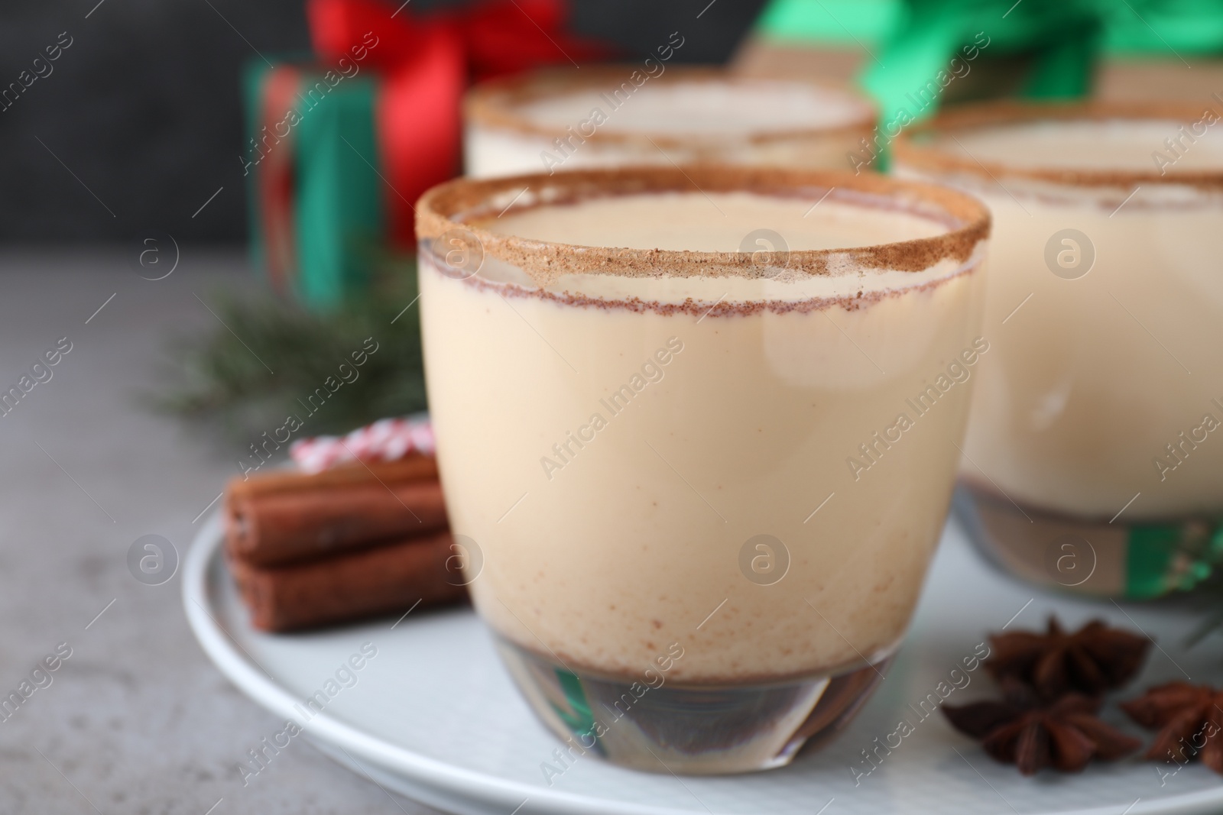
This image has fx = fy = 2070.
What's the real length of the star anise pod located at (1041,731), longest dimension?

Probably 2.9 cm.

What is the longest measurement of the cinnamon sugar rim located at (700,179)?

Around 8.3 cm long.

What would you say the width of the glass of creamy liqueur located at (696,441) is?

Around 8.4 cm across.

Find the true width of the cinnamon stick located at (350,584).

1.1 cm wide.

What's the z-distance of the cinnamon sugar rim located at (700,179) from the camera?

That's 31.9 cm.

Of the two, the glass of creamy liqueur located at (696,441) and the cinnamon stick located at (350,584), which one is farther back?

The cinnamon stick is the more distant one.

